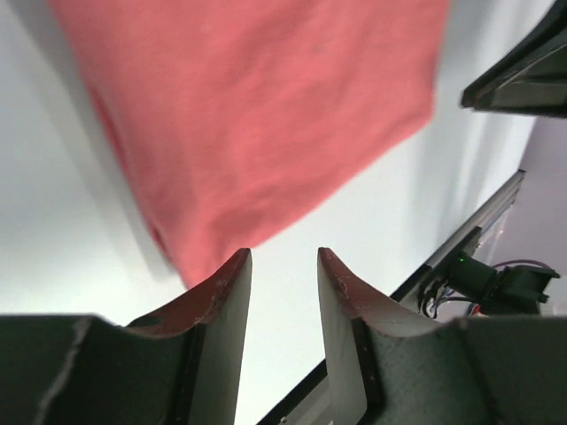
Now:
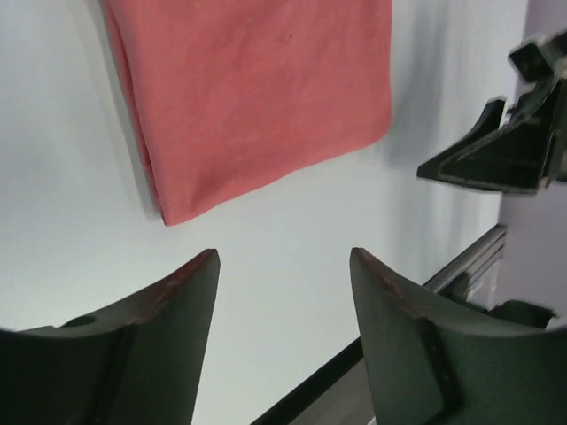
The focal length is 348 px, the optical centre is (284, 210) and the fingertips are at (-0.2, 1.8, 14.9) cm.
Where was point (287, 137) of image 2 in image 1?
[319, 164]
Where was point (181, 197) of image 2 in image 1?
[201, 258]
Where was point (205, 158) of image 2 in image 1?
[223, 210]
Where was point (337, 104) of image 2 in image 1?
[376, 106]
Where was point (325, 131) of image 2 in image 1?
[362, 142]
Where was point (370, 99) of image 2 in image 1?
[414, 87]
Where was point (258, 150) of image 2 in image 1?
[285, 188]
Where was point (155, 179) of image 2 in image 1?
[168, 249]
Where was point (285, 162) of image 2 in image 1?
[317, 192]
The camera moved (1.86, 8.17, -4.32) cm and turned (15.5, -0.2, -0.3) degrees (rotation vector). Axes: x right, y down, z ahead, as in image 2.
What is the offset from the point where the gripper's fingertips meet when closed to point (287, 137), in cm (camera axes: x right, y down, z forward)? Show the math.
Same point in image 1: (319, 164)
Lens distortion: small
With the camera's turn undone = (319, 164) rotated by (-15.5, 0.2, 0.3) degrees = (320, 259)
Shift in y = 259 - 137 = 122 px
Pixels from centre = 259 - 210 = 49 px
Depth = (focal length × move down - pixels from centre × move ahead) / shift = (348 × 8.17 - 49 × (-4.32)) / 122 = (2843.16 - (-211.68)) / 122 = 3054.84 / 122 = 25.0 cm
Right of the camera = (x - centre x) × depth / focal length = (287 - 284) × 25.0 / 348 = 0.2 cm
Down from the camera = (y - centre y) × depth / focal length = (137 - 210) × 25.0 / 348 = -5.2 cm
Offset = (right, down, depth) - fingertips = (0.2, -5.2, 25.0) - (-0.2, 1.8, 14.9) = (0.4, -7.0, 10.1) cm
If I closed now, would that point be between the fingertips? no
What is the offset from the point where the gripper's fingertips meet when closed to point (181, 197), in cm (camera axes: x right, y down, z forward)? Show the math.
Same point in image 1: (201, 258)
Lens distortion: small
With the camera's turn undone = (201, 258) rotated by (-15.5, 0.2, 0.3) degrees = (195, 360)
Shift in y = 360 - 197 = 163 px
Pixels from centre = 360 - 210 = 150 px
Depth = (focal length × move down - pixels from centre × move ahead) / shift = (348 × 8.17 - 150 × (-4.32)) / 163 = (2843.16 - (-648)) / 163 = 3491.16 / 163 = 21.4 cm
Right of the camera = (x - centre x) × depth / focal length = (181 - 284) × 21.4 / 348 = -6.3 cm
Down from the camera = (y - centre y) × depth / focal length = (197 - 210) × 21.4 / 348 = -0.8 cm
Offset = (right, down, depth) - fingertips = (-6.3, -0.8, 21.4) - (-0.2, 1.8, 14.9) = (-6.1, -2.6, 6.5) cm
If I closed now, would that point be between the fingertips? no
